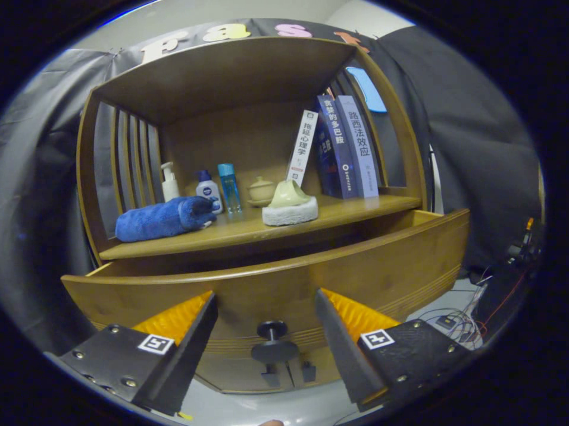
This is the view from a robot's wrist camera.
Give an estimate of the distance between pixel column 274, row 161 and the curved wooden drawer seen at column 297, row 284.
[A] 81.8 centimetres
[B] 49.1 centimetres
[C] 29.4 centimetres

[B]

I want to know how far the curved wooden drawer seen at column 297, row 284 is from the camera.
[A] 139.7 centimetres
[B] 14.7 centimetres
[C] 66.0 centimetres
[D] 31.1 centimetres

[B]

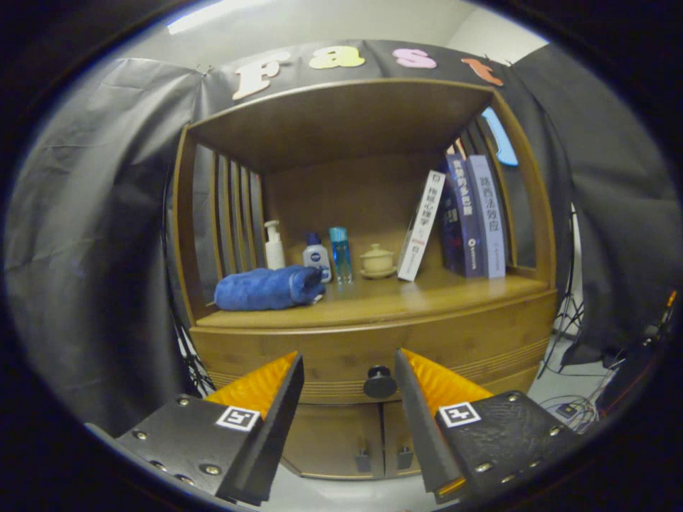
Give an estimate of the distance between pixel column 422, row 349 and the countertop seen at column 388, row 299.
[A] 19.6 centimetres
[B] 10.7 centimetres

[B]

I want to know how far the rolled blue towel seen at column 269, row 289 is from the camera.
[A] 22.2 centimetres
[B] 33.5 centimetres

[B]

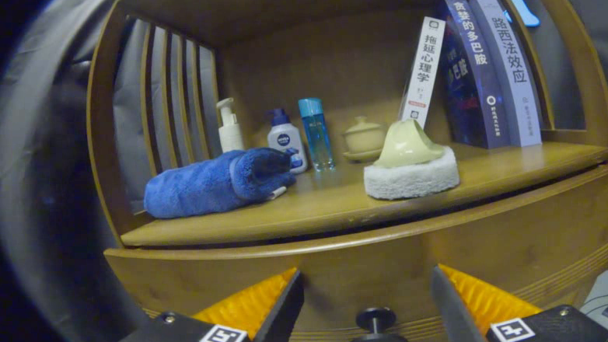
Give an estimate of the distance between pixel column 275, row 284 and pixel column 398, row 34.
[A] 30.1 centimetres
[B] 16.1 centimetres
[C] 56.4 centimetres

[C]

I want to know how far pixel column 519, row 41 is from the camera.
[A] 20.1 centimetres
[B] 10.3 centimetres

[A]

